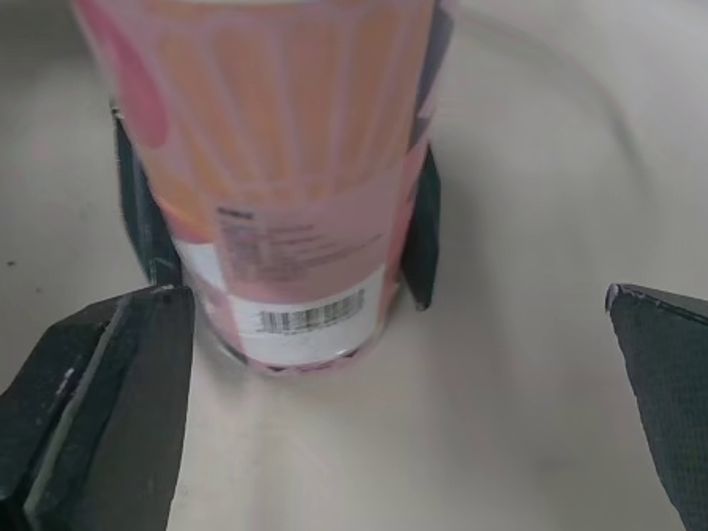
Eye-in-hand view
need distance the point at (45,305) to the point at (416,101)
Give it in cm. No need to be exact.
14 centimeters.
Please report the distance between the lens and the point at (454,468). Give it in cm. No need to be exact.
17 centimeters.
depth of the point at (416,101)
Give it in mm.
104 millimeters.
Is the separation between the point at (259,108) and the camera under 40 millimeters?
No.
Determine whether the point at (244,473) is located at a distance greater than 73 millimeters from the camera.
Yes.
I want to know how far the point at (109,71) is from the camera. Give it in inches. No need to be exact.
4 inches.
